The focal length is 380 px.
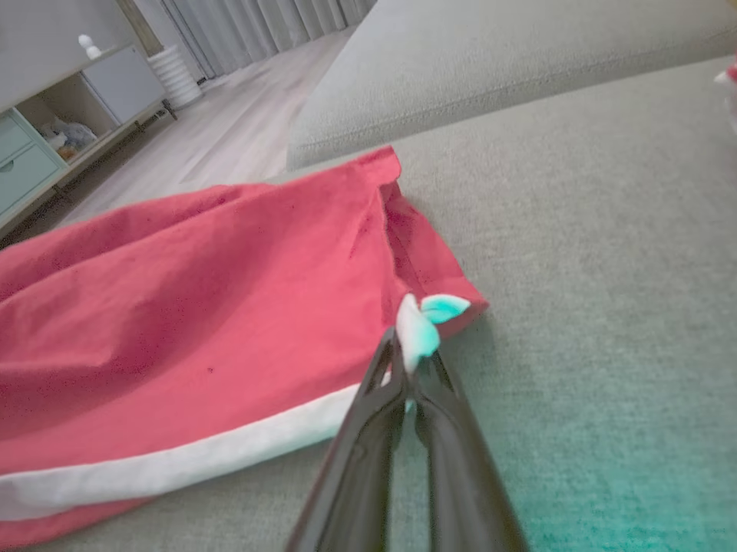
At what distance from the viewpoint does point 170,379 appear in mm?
151

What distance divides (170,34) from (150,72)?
993 millimetres

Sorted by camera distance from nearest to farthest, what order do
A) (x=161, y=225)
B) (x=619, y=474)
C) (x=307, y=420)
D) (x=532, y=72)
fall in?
(x=619, y=474), (x=307, y=420), (x=161, y=225), (x=532, y=72)

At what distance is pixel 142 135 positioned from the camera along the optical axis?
2.789 meters

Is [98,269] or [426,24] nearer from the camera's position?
[98,269]

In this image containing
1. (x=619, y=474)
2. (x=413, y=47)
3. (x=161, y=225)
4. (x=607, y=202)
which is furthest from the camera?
(x=413, y=47)

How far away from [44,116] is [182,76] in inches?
37.53

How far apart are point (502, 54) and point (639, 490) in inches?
17.82

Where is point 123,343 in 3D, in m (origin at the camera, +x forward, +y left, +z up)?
(0.156, 0.096, -0.027)

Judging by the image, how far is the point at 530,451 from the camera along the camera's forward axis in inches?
3.60

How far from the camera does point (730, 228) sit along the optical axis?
116 millimetres

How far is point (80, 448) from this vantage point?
0.455 feet

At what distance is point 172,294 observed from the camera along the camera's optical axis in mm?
163

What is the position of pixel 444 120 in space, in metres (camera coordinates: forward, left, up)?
(0.425, -0.084, 0.171)

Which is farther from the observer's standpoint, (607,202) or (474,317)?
(607,202)

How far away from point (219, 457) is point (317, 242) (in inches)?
3.65

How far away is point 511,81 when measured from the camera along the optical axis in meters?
0.396

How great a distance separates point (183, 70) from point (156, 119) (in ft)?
1.316

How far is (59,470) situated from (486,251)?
0.566ft

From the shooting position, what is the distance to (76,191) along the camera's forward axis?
2312mm

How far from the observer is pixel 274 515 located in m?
0.105

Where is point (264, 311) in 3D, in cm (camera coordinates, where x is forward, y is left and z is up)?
(15.8, 4.2, -1.5)

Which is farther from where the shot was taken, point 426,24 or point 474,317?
point 426,24
